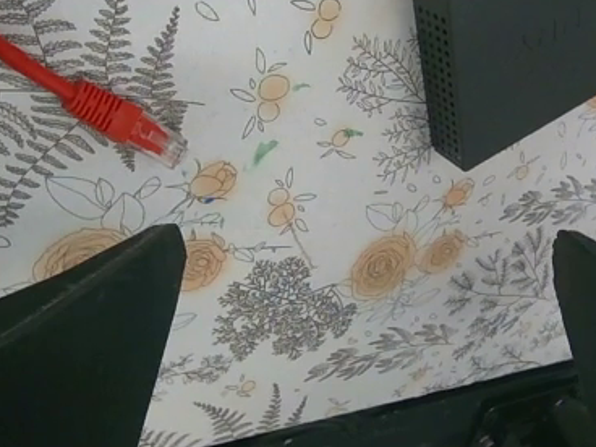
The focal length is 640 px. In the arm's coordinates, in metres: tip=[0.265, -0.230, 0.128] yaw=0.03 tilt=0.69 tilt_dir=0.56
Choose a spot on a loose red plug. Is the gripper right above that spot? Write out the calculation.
Loose red plug: at (125, 117)
Going straight down, the gripper lands at: (190, 85)
Offset right in the picture: about -0.026 m
Offset up in the picture: about -0.002 m
Picture right, in the arm's axes = (cos(yaw), sin(yaw)) = (cos(0.03), sin(0.03)) = (1.000, 0.030)
Picture up, in the arm's axes = (-sin(yaw), cos(yaw)) = (-0.030, 1.000)
Move = offset right * picture right + offset up * picture up = -0.026 * (1.000, 0.030) + (-0.002) * (-0.030, 1.000) = (-0.026, -0.003) m
Target = tip + move = (0.265, -0.230) + (-0.026, -0.003) = (0.239, -0.233) m
Distance to move = sqrt((-0.026)^2 + (-0.003)^2) = 0.026 m
Lined up (within 0.02 m)? 0.026 >= 0.02, so no
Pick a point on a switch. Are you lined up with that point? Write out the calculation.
Switch: at (566, 8)
Going straight down, the gripper lands at: (190, 85)
Offset right in the picture: about 0.159 m
Offset up in the picture: about 0.007 m
Picture right, in the arm's axes = (cos(yaw), sin(yaw)) = (cos(0.03), sin(0.03)) = (1.000, 0.030)
Picture up, in the arm's axes = (-sin(yaw), cos(yaw)) = (-0.030, 1.000)
Move = offset right * picture right + offset up * picture up = 0.159 * (1.000, 0.030) + 0.007 * (-0.030, 1.000) = (0.159, 0.012) m
Target = tip + move = (0.265, -0.230) + (0.159, 0.012) = (0.424, -0.218) m
Distance to move = sqrt(0.159^2 + 0.012^2) = 0.159 m
Lined up (within 0.02 m)? 0.159 >= 0.02, so no
